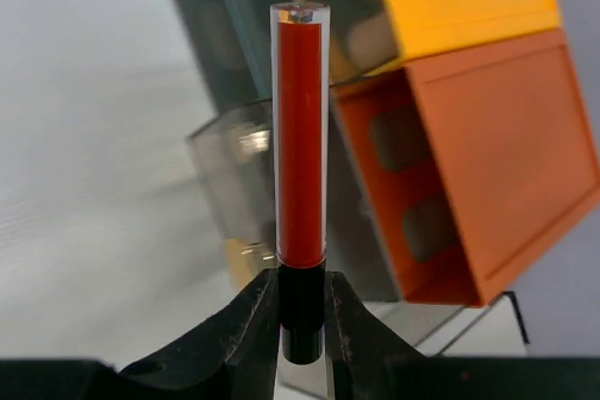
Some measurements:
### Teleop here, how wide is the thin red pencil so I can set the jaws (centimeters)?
1.2

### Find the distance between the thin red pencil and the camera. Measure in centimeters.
11.0

